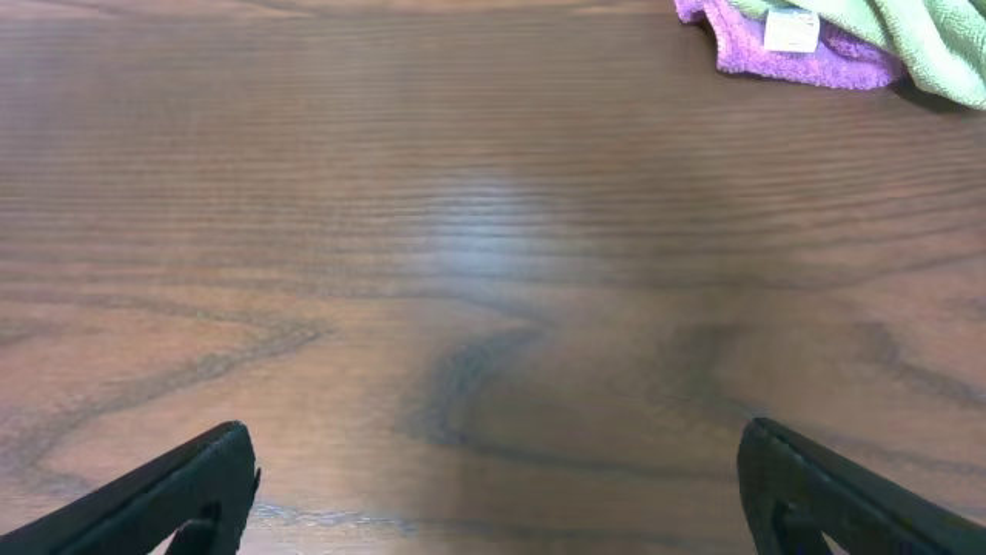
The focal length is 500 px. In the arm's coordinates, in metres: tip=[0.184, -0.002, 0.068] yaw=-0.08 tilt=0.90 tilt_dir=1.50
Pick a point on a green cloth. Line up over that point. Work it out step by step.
Green cloth: at (926, 30)
Where the gripper would land: (489, 491)
Gap right in the picture ≈ 0.185 m
Gap up in the picture ≈ 0.178 m
Picture right, in the arm's axes = (cos(yaw), sin(yaw)) = (cos(-0.08), sin(-0.08)) = (0.997, -0.080)
Picture up, in the arm's axes = (-sin(yaw), cos(yaw)) = (0.080, 0.997)
Move = gap right × picture right + gap up × picture up = 0.185 × (0.997, -0.080) + 0.178 × (0.080, 0.997) = (0.199, 0.163) m
Goal = tip + move = (0.184, -0.002) + (0.199, 0.163) = (0.383, 0.161) m
Distance to move = √(0.199² + 0.163²) = 0.257 m
Lined up before moving (within 0.02 m)? 0.257 ≥ 0.02, so no
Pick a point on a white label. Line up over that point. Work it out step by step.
White label: at (792, 22)
Where the gripper would land: (489, 491)
Gap right in the picture ≈ 0.137 m
Gap up in the picture ≈ 0.194 m
Picture right, in the arm's axes = (cos(yaw), sin(yaw)) = (cos(-0.08), sin(-0.08)) = (0.997, -0.080)
Picture up, in the arm's axes = (-sin(yaw), cos(yaw)) = (0.080, 0.997)
Move = gap right × picture right + gap up × picture up = 0.137 × (0.997, -0.080) + 0.194 × (0.080, 0.997) = (0.152, 0.182) m
Goal = tip + move = (0.184, -0.002) + (0.152, 0.182) = (0.336, 0.180) m
Distance to move = √(0.152² + 0.182²) = 0.237 m
Lined up before moving (within 0.02 m)? 0.237 ≥ 0.02, so no
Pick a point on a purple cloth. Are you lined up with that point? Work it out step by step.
Purple cloth: at (848, 63)
Where the gripper would land: (489, 491)
Gap right in the picture ≈ 0.171 m
Gap up in the picture ≈ 0.188 m
Picture right, in the arm's axes = (cos(yaw), sin(yaw)) = (cos(-0.08), sin(-0.08)) = (0.997, -0.080)
Picture up, in the arm's axes = (-sin(yaw), cos(yaw)) = (0.080, 0.997)
Move = gap right × picture right + gap up × picture up = 0.171 × (0.997, -0.080) + 0.188 × (0.080, 0.997) = (0.186, 0.174) m
Goal = tip + move = (0.184, -0.002) + (0.186, 0.174) = (0.370, 0.172) m
Distance to move = √(0.186² + 0.174²) = 0.255 m
Lined up (within 0.02 m)? 0.255 ≥ 0.02, so no
